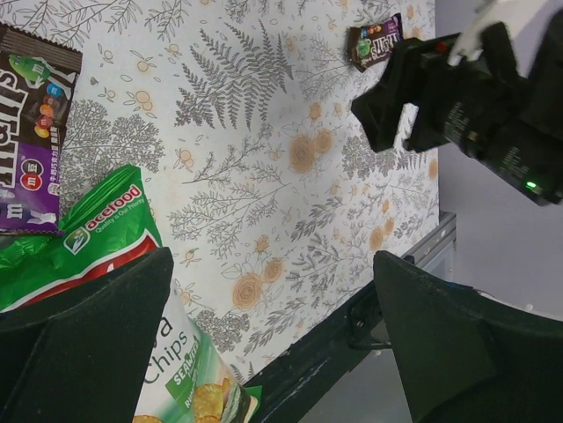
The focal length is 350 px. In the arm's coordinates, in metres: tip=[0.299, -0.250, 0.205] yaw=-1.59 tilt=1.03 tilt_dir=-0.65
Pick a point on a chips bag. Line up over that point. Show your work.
Chips bag: pixel (110, 229)
Where the gripper would land: (145, 225)
Offset right in the image ≈ -0.023 m
Offset up in the image ≈ 0.000 m
Image right, in the arm's axes = (cos(yaw), sin(yaw)) = (cos(-1.59), sin(-1.59)) = (-0.019, -1.000)
Image up, in the arm's axes = (-sin(yaw), cos(yaw)) = (1.000, -0.019)
Move = offset right × image right + offset up × image up = -0.023 × (-0.019, -1.000) + 0.000 × (1.000, -0.019) = (0.000, 0.023) m
Goal = tip + move = (0.299, -0.250) + (0.000, 0.023) = (0.299, -0.227) m
Length of the move = √(0.000² + 0.023²) = 0.023 m
Lined up already (within 0.02 m)? 0.023 ≥ 0.02, so no
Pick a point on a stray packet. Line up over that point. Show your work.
Stray packet: pixel (40, 70)
Where the gripper would land: (145, 225)
Offset right in the image ≈ -0.049 m
Offset up in the image ≈ 0.103 m
Image right, in the arm's axes = (cos(yaw), sin(yaw)) = (cos(-1.59), sin(-1.59)) = (-0.019, -1.000)
Image up, in the arm's axes = (-sin(yaw), cos(yaw)) = (1.000, -0.019)
Move = offset right × image right + offset up × image up = -0.049 × (-0.019, -1.000) + 0.103 × (1.000, -0.019) = (0.104, 0.047) m
Goal = tip + move = (0.299, -0.250) + (0.104, 0.047) = (0.403, -0.203) m
Length of the move = √(0.104² + 0.047²) = 0.114 m
Lined up already (within 0.02 m)? 0.114 ≥ 0.02, so no
